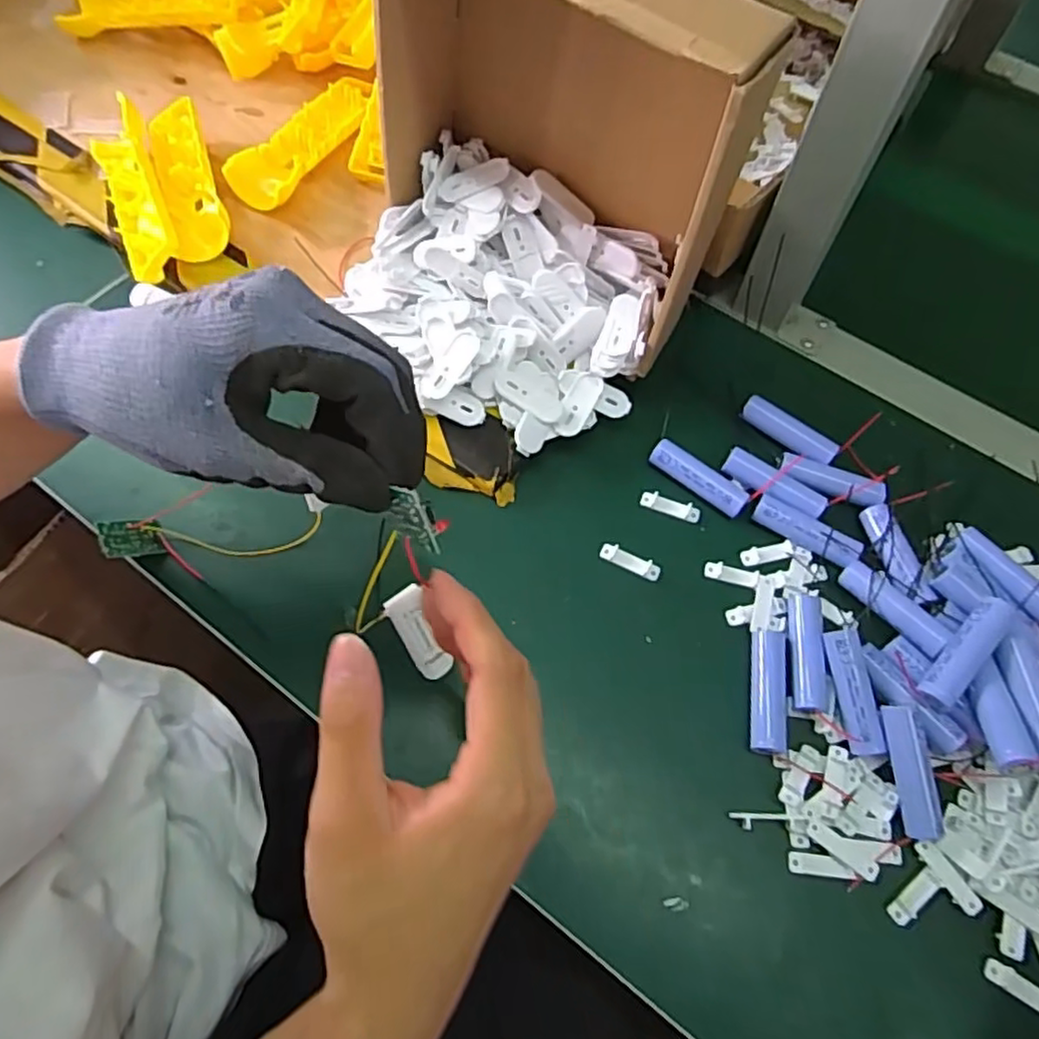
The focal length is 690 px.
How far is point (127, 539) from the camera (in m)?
0.406
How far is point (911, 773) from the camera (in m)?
0.346
